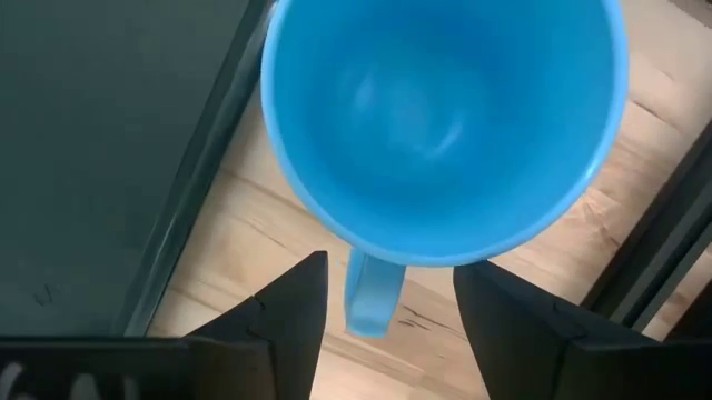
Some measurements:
Input: Follow the gripper's pointing line: does it get within 3cm of the blue mug at (x=445, y=123)?
A: No
B: Yes
Output: A
Input: How far is the blue mug at (x=445, y=123) beyond where the jaws currently end, along the gripper axis?
A: 1.9cm
B: 4.9cm
C: 3.0cm
Output: B
